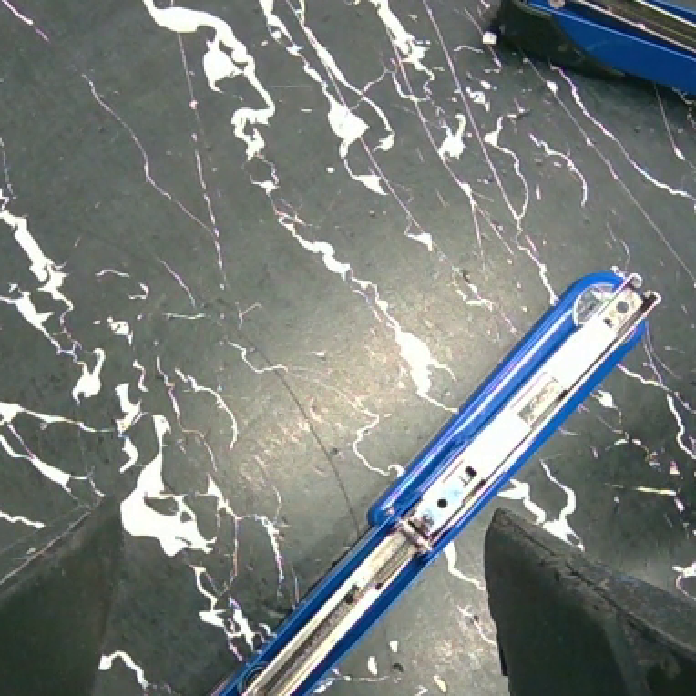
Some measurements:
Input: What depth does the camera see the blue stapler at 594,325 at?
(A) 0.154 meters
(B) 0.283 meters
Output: B
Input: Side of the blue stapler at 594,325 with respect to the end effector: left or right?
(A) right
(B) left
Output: A
